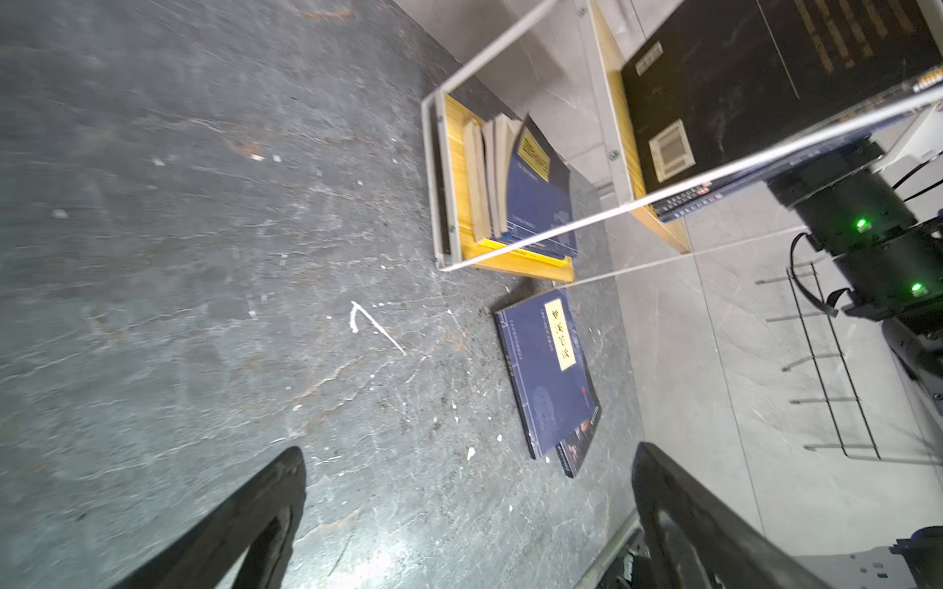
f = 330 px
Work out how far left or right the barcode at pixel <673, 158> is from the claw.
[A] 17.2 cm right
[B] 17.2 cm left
A
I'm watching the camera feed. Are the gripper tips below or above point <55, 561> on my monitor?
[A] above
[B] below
A
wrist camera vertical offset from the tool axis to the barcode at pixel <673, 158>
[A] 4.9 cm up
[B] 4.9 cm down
A
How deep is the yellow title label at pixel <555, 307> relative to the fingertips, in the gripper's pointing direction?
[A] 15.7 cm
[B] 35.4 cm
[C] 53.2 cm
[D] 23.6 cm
B
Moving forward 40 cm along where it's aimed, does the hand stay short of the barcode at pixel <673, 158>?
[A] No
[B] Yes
A
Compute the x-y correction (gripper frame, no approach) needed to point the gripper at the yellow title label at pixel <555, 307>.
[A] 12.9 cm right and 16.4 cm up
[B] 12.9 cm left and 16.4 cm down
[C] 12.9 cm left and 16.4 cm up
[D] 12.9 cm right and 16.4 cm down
D
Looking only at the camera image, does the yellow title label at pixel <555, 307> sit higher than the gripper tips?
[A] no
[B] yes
B
